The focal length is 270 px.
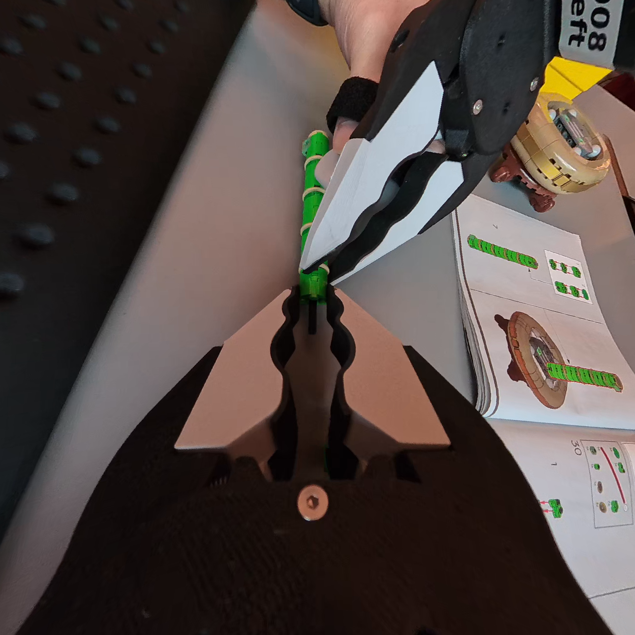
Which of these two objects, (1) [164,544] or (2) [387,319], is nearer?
(1) [164,544]

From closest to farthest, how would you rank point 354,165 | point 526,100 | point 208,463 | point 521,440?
point 208,463 → point 354,165 → point 526,100 → point 521,440

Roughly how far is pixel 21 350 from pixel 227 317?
0.074 meters

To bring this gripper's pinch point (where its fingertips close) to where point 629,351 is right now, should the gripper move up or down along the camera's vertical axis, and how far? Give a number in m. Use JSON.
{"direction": "down", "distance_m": 0.046}

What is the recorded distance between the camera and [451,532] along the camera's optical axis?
4.6 centimetres

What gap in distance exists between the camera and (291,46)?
221 millimetres

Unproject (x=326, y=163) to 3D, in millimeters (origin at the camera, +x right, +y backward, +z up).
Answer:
(5, -155, 90)

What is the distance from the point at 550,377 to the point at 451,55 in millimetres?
208

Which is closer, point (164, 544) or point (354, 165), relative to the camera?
point (164, 544)

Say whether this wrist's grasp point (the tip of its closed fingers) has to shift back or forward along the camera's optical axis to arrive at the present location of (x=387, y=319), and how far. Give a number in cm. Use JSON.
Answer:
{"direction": "forward", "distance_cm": 2.0}

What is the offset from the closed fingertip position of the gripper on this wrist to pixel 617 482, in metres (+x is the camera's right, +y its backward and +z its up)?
(0.217, -0.038, -0.132)

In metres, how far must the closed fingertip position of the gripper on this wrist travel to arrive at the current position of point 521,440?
0.168

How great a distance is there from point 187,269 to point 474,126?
0.164 metres

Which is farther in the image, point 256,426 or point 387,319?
point 387,319

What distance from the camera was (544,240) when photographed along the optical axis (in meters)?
0.264

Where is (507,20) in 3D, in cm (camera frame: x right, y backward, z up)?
(8.0, -11.3, 12.6)

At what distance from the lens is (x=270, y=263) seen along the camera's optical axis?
0.157 meters

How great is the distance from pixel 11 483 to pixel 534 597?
146 mm

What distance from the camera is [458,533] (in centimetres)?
4.6

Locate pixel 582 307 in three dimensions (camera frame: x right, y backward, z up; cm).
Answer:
(24.9, -25.0, 0.9)

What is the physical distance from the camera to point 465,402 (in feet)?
0.244

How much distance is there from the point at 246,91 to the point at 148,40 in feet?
0.199

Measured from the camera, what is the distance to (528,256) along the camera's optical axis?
247 millimetres

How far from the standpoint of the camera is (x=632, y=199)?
37.1cm

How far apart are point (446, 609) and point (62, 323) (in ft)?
0.455

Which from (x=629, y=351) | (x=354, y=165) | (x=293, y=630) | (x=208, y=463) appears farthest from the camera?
(x=629, y=351)

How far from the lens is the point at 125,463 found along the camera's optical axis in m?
0.060
